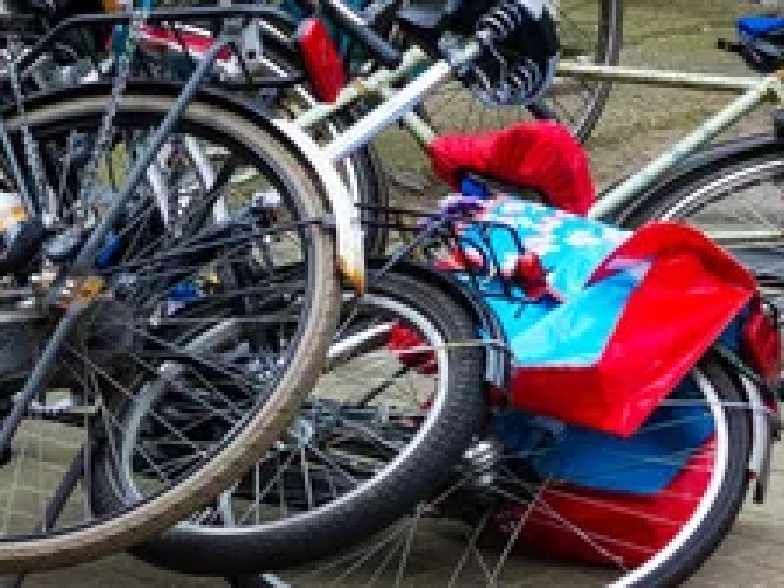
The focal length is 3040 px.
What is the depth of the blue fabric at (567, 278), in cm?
477.0
